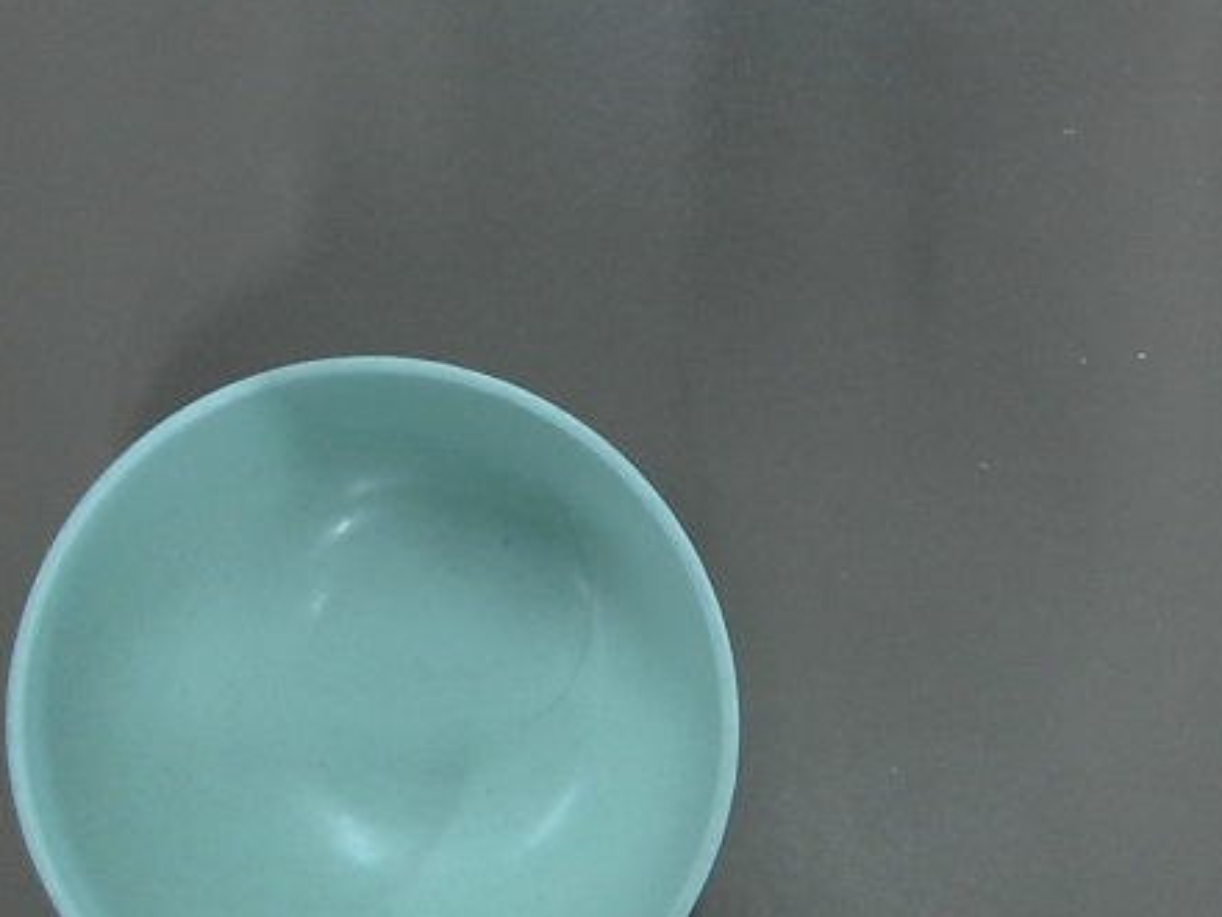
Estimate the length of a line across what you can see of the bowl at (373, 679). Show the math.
Actual span ~ 13.3 cm
Opposite edges: (9, 707), (734, 707)
Span in the image = 734 - 9 = 725 px
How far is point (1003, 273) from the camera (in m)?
0.29
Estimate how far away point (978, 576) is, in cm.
29.0
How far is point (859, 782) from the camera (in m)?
0.29
